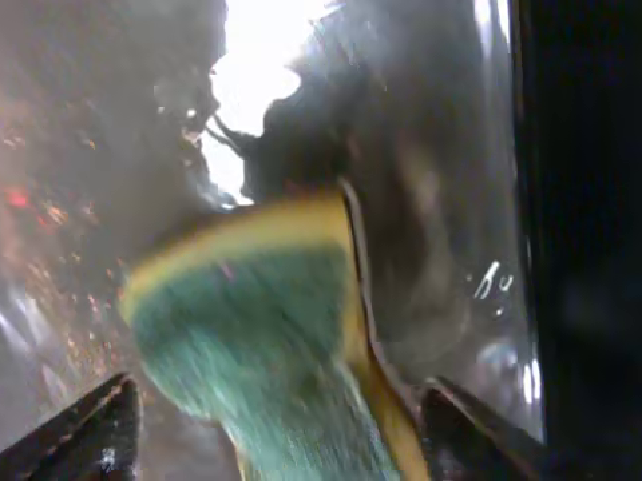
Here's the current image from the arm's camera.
<question>From this vantage point, how far off is point (447,345)?</question>
<answer>0.122 meters</answer>
<question>Measure the straight-line distance from point (122,80) to point (557,370).</question>
<answer>0.132 meters</answer>
<question>What distance separates point (557,426) from point (570,142)?</question>
<answer>0.078 meters</answer>
<question>Quick one: point (570,142) or point (72,357), which is farther out from the camera?</question>
<answer>point (72,357)</answer>
<question>Can you tell how far point (557,426) is from the camera?</question>
<answer>0.124 meters</answer>
<question>Work out how far point (554,132) is from the camera's viewpoint.</question>
<answer>0.099 meters</answer>
<question>Tell me the distance from the viewpoint to point (122,80).</question>
<answer>0.101 meters</answer>
<question>Find the depth of point (557,370).</question>
<answer>0.118 meters</answer>
